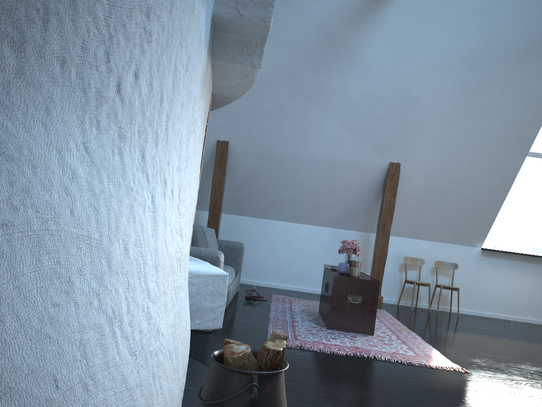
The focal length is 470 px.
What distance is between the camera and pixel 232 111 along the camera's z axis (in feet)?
18.9

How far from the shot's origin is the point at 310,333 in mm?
3979

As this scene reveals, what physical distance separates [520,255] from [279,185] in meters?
3.57

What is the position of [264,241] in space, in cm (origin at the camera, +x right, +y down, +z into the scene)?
(-9, 55, 672)

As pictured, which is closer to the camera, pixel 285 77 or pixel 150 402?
pixel 150 402

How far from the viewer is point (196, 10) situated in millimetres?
1274

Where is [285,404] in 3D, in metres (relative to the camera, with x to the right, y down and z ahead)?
(0.06, 0.79, 1.85)

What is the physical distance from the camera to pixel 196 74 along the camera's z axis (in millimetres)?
1355

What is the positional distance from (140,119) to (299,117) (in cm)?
479

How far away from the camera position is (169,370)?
3.38 ft

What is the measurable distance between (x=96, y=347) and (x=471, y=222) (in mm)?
6421

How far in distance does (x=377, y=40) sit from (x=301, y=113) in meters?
1.20

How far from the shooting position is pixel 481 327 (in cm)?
555

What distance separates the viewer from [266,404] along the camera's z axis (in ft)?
5.73

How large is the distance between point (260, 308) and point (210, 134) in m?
2.35

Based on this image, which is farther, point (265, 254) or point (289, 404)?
point (265, 254)

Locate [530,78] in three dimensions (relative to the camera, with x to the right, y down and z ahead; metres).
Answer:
(2.84, -1.37, 5.15)

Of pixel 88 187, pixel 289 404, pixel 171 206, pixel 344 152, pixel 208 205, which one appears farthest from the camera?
pixel 208 205

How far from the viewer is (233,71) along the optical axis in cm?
167

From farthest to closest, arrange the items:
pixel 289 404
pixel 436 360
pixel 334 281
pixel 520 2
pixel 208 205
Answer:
pixel 208 205 > pixel 520 2 > pixel 334 281 > pixel 436 360 > pixel 289 404

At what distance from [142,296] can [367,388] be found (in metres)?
2.11

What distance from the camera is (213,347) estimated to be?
10.3 feet

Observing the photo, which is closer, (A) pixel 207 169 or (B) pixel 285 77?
(B) pixel 285 77
